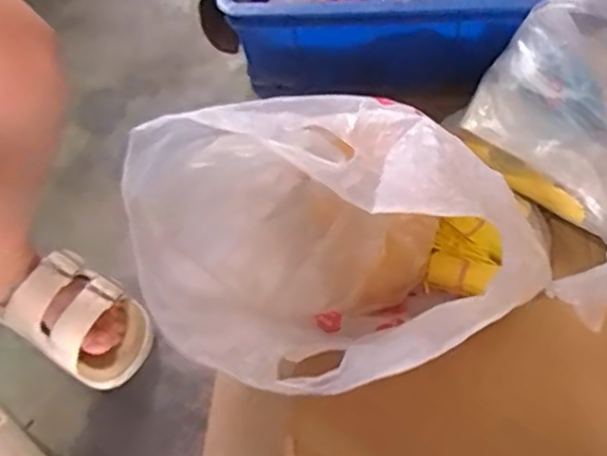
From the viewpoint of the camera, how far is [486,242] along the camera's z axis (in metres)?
0.751

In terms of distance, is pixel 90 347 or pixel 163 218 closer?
pixel 163 218

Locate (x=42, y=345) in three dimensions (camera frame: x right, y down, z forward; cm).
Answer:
(-31.7, 14.6, 89.8)

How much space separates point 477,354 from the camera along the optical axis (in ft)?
2.561

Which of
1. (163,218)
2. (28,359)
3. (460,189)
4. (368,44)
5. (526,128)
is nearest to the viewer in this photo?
(460,189)

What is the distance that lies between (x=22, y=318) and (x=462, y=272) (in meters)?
0.542

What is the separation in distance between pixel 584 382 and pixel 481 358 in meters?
0.115

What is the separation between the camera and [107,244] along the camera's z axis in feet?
3.565

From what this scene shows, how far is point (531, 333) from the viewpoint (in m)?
0.762

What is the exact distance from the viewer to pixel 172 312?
2.111ft

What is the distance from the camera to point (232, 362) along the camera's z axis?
0.619 metres

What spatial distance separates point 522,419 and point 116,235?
65.2 cm

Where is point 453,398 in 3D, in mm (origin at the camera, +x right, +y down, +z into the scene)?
(170, 194, 775)

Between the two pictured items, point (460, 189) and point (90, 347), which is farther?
point (90, 347)

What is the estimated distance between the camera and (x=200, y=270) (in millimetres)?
708

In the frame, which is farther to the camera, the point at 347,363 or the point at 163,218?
the point at 163,218

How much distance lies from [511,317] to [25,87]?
53.2 cm

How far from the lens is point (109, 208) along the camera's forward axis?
1.087m

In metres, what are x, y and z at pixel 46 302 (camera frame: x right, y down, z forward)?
(-0.313, 0.093, 0.899)

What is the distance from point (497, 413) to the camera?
75.5cm

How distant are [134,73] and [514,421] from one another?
2.526ft

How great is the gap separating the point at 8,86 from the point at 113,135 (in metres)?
0.514

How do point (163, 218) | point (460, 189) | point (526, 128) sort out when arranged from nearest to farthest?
point (460, 189), point (163, 218), point (526, 128)
